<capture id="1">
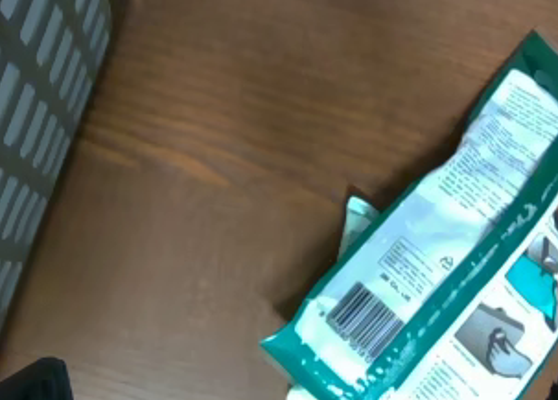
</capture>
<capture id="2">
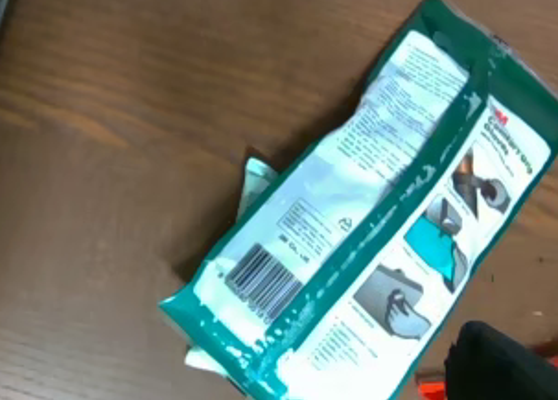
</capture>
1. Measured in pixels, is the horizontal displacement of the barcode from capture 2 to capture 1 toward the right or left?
right
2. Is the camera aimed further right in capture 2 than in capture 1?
yes
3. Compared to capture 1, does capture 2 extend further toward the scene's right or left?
right
